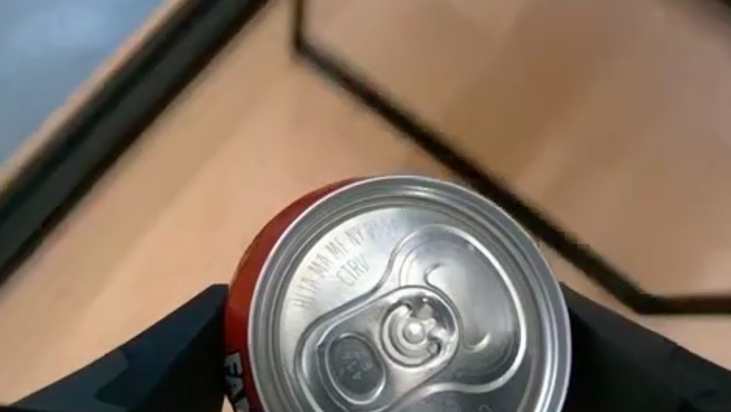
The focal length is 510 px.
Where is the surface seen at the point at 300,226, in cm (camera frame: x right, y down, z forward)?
(-1.0, 0.3, 7.9)

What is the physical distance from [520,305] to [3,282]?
0.211 metres

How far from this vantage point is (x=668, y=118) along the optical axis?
263 millimetres

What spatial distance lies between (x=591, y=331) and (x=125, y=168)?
0.656 ft

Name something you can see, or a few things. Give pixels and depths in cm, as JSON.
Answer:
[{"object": "red can", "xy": [397, 341], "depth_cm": 7.9}]

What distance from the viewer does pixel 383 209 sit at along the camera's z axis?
0.082 metres

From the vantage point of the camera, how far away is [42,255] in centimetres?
20.3

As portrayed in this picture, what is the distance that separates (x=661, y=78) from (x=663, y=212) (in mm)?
70

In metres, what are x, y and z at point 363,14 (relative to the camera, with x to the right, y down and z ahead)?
(-0.002, -0.095, 0.253)

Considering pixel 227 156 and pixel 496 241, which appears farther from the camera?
pixel 227 156

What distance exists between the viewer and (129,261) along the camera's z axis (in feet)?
0.683

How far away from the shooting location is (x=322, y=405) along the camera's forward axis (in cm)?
7.4

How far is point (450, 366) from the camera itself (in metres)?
0.078

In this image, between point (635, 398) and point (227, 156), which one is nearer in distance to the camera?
point (635, 398)

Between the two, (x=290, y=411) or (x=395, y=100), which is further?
(x=395, y=100)

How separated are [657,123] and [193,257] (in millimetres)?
232

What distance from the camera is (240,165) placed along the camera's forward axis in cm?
22.6

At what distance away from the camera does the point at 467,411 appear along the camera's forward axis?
77 millimetres
